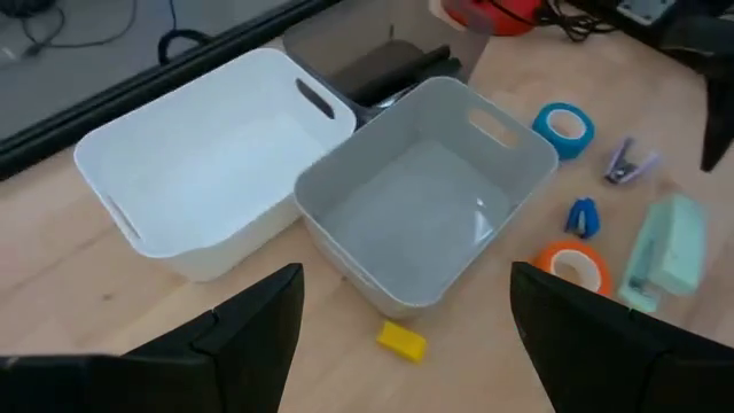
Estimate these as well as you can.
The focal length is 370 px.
Operator: Who's farther from the camera here, the spot at column 535, row 110 or the spot at column 86, row 20?
Robot: The spot at column 86, row 20
Operator: how far is it the spot at column 374, row 127 to the spot at column 474, row 61
Robot: 0.174 m
Operator: Answer this for the image: the spot at column 537, row 334 closer to the camera than the spot at column 333, row 130? (yes/no)
Robot: Yes
Operator: Give me the depth of the spot at column 87, row 139.
Robot: 0.288 m
Operator: Distance to the spot at column 474, row 61 exceeds distance to the spot at column 374, row 127 by how much?
Robot: 0.093 m
